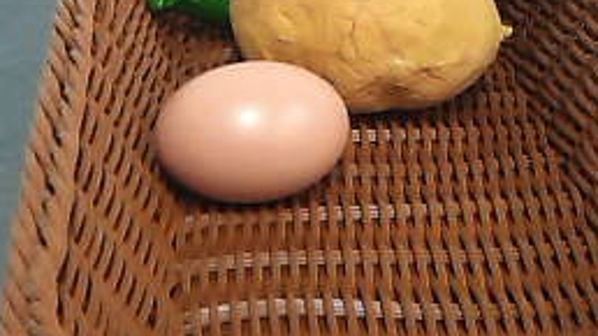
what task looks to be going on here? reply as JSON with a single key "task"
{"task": "probably placing food-like items in a basket or picking them out"}

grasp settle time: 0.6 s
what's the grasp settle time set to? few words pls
0.6 s

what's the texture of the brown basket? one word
Woven

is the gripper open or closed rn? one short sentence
Can't tell, no gripper fingers are visible in the frame.

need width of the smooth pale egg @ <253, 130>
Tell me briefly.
6.1 centimetres, roughly.

